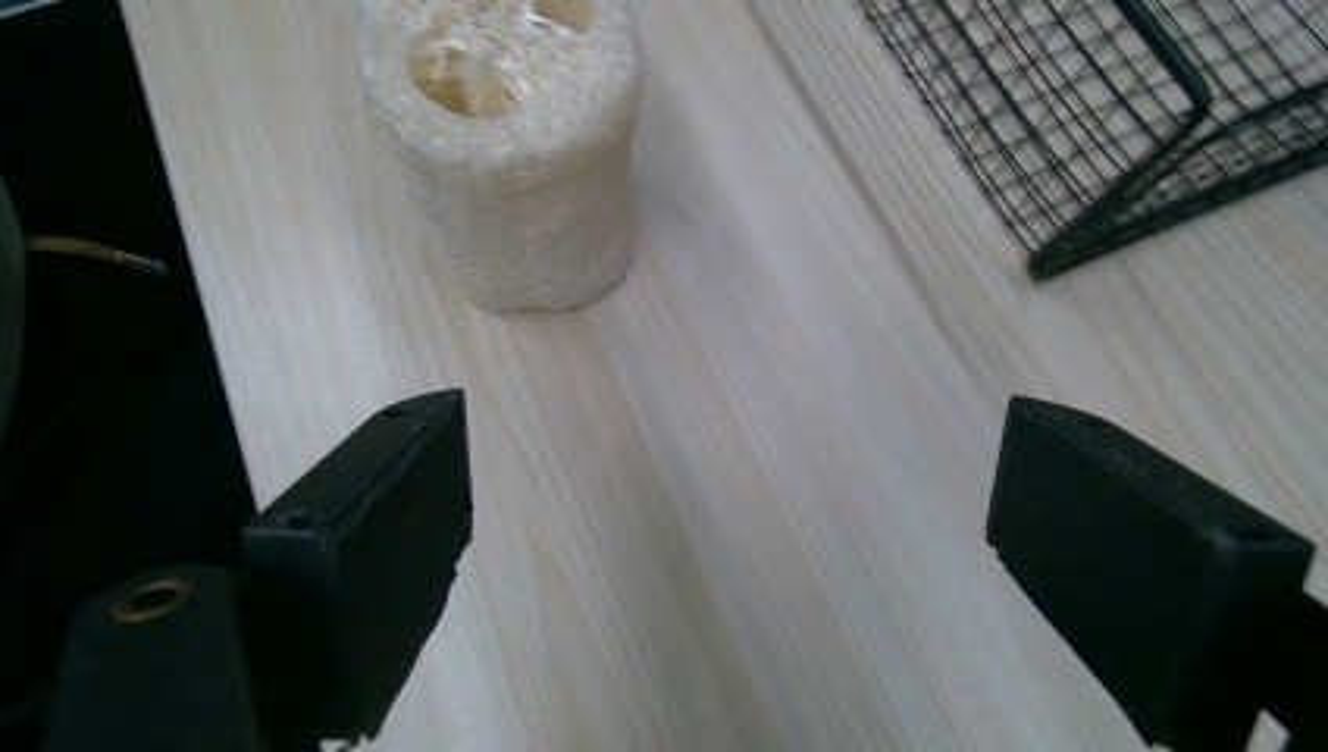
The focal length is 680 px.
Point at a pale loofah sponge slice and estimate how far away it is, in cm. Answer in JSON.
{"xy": [499, 76], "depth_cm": 14.6}
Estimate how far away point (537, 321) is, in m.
0.208
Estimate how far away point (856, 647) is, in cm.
18.2
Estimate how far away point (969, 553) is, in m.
0.190
